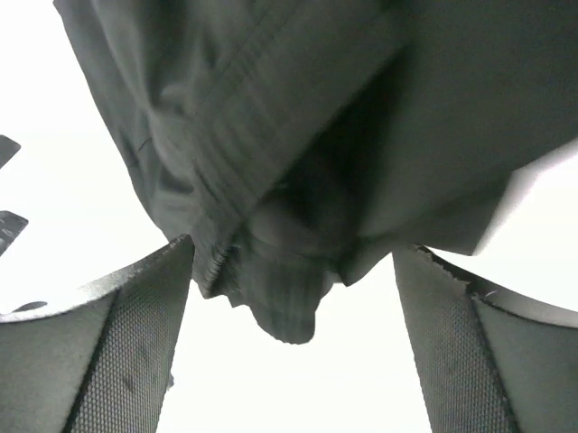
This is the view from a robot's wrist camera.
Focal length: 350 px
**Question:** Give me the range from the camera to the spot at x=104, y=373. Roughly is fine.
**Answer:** approx. 0.09 meters

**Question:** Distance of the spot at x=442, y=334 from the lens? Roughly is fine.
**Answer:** approx. 0.09 meters

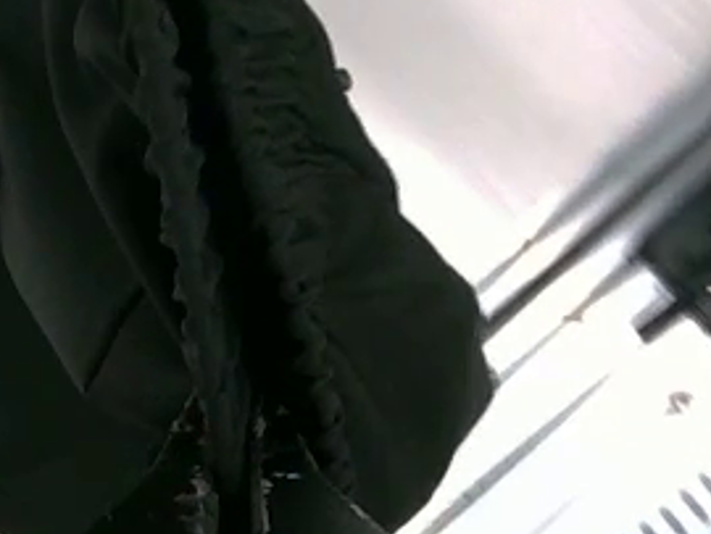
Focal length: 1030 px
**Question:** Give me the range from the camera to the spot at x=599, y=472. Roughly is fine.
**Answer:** approx. 0.47 meters

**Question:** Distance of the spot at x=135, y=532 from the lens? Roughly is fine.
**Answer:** approx. 0.09 meters

